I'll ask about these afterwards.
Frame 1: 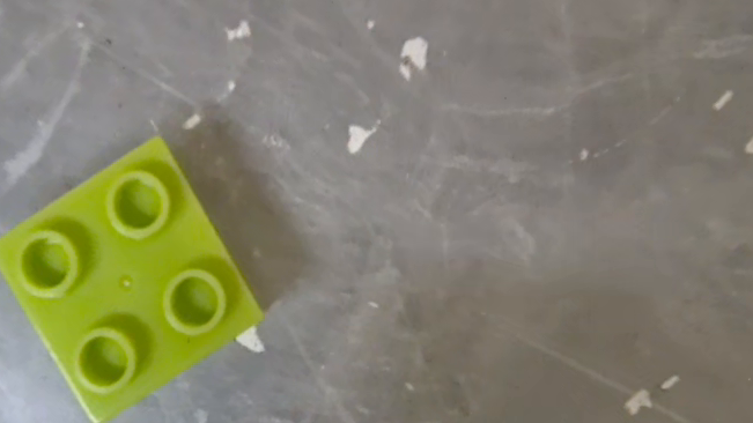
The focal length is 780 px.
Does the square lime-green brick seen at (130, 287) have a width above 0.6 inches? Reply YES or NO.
YES
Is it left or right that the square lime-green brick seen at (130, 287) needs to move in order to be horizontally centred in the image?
Right
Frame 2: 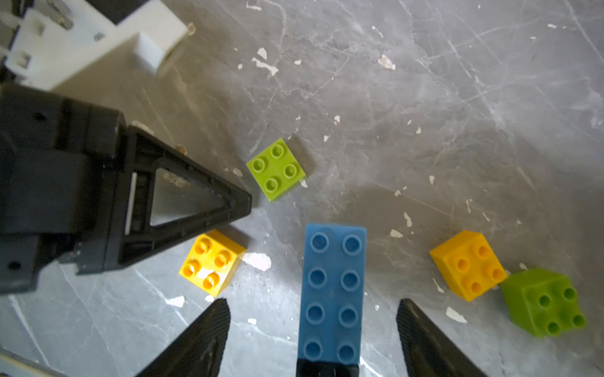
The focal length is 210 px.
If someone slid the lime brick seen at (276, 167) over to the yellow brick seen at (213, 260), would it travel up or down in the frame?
Down
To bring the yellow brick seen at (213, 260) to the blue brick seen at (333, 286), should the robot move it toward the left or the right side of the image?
Right
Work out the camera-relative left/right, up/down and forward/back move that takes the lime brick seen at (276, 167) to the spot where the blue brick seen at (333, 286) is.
1.3 inches right, 2.1 inches down, 2.3 inches back
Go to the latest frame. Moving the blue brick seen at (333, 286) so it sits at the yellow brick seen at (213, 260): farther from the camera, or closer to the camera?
Farther
